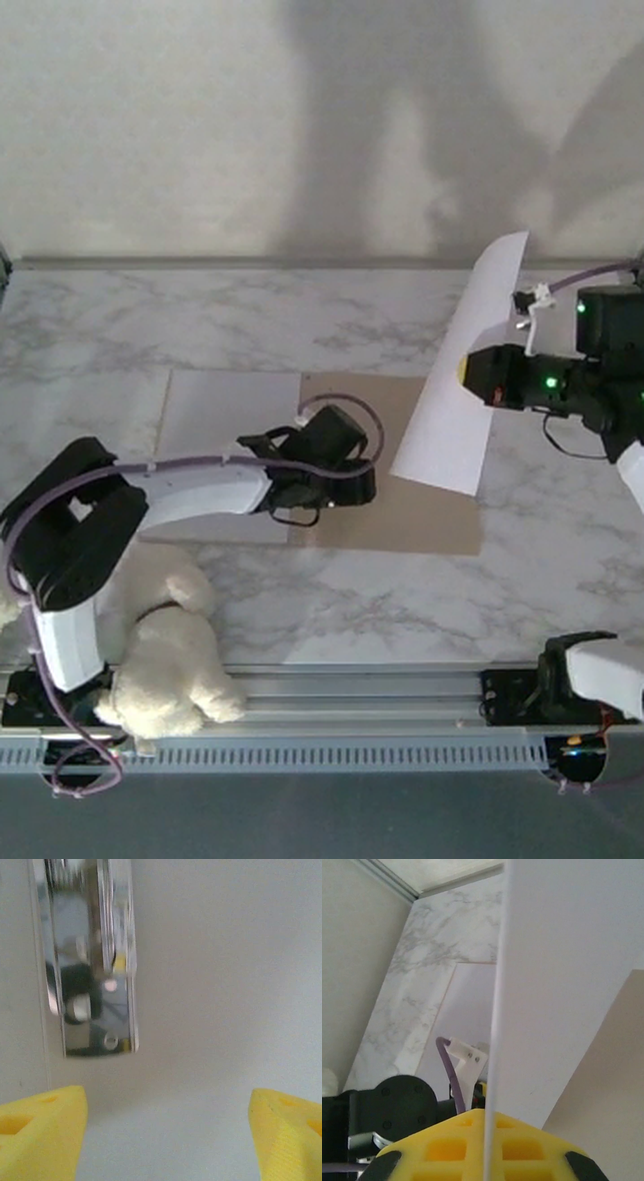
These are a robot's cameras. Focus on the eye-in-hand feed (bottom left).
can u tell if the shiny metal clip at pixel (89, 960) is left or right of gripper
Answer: left
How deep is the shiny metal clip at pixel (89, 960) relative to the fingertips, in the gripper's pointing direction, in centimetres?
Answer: 4
